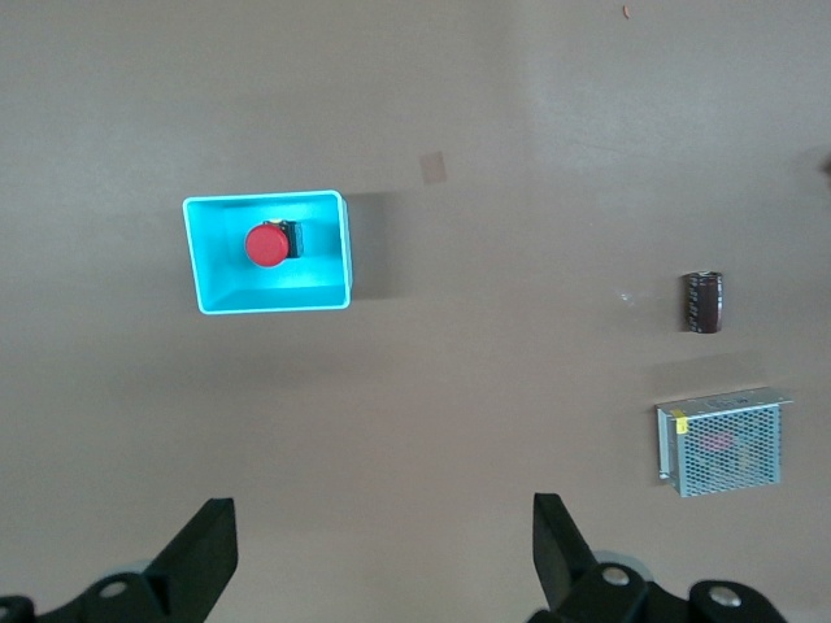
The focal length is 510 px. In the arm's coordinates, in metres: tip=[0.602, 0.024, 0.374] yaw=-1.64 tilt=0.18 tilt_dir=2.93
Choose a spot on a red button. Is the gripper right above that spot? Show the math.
Red button: pixel (266, 243)
Where the gripper would land: (418, 281)
Offset right in the picture ≈ -0.133 m
Offset up in the picture ≈ 0.053 m
Picture right, in the arm's axes = (cos(yaw), sin(yaw)) = (cos(-1.64), sin(-1.64)) = (-0.069, -0.998)
Picture up, in the arm's axes = (-sin(yaw), cos(yaw)) = (0.998, -0.069)
Move = offset right × picture right + offset up × picture up = -0.133 × (-0.069, -0.998) + 0.053 × (0.998, -0.069) = (0.062, 0.129) m
Target = tip + move = (0.602, 0.024) + (0.062, 0.129) = (0.664, 0.153) m
Length of the move = √(0.062² + 0.129²) = 0.143 m
Lined up (within 0.02 m)? 0.143 ≥ 0.02, so no
